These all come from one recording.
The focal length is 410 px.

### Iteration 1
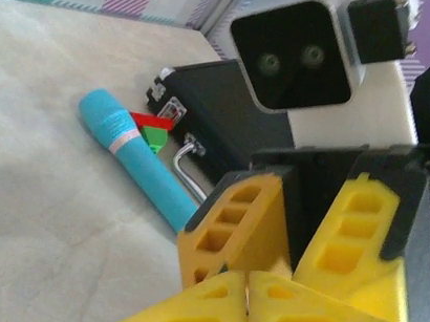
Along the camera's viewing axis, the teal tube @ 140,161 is 44.2 centimetres out.

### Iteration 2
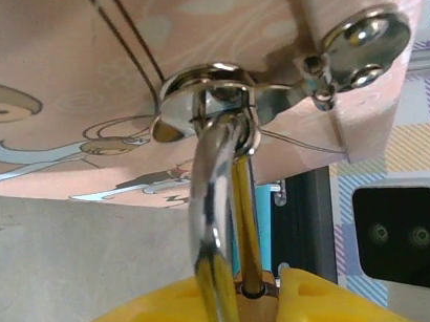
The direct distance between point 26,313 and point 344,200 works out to 66.7 centimetres.
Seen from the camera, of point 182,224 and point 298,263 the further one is point 298,263.
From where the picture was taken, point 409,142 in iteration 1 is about 15.4 centimetres away.

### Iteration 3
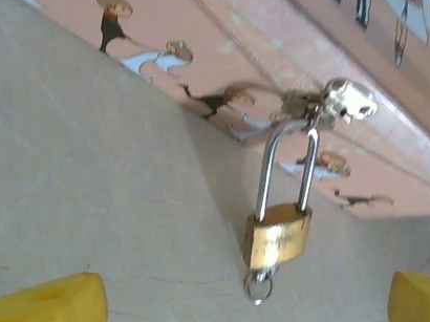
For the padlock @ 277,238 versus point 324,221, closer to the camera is the padlock @ 277,238.
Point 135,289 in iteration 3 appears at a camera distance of 16.6 centimetres.

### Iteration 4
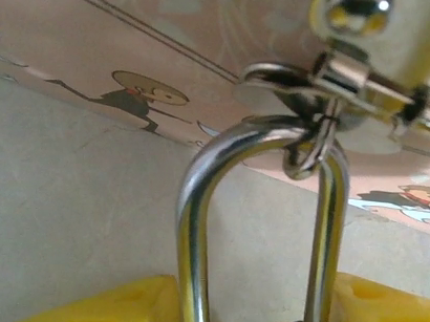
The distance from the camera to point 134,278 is 9.6 centimetres.
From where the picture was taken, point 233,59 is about 5.8 centimetres away.
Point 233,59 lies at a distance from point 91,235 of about 5.6 centimetres.

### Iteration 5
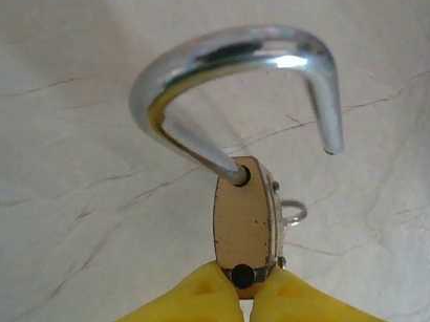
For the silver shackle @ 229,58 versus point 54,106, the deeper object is point 54,106.
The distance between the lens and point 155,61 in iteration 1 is 65.2 centimetres.
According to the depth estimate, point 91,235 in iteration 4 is 9.4 centimetres from the camera.
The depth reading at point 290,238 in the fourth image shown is 10.7 centimetres.
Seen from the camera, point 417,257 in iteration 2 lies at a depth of 16.2 centimetres.
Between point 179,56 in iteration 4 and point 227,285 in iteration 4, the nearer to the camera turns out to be point 179,56 in iteration 4.
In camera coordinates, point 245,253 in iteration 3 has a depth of 18.8 centimetres.
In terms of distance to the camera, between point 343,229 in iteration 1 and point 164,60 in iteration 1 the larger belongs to point 164,60 in iteration 1.
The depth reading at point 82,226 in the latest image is 10.2 centimetres.
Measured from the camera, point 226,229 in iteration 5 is 9.6 centimetres away.
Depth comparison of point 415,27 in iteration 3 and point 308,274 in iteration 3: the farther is point 308,274 in iteration 3.
